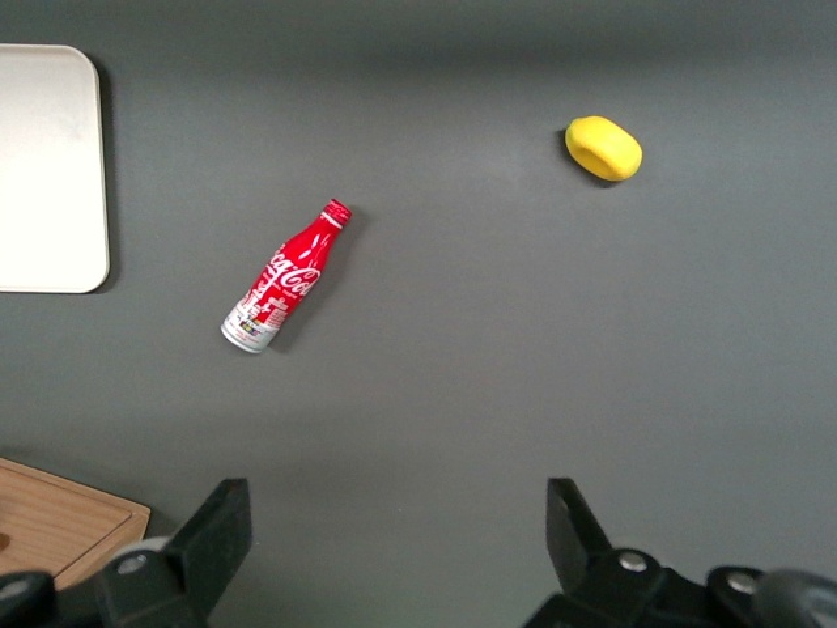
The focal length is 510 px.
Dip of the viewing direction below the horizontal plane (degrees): 82
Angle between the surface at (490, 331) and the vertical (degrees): 90
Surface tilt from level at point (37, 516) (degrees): 61
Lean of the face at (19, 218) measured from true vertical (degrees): 88
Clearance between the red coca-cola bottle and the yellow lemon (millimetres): 242
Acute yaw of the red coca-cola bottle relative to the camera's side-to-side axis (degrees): 49
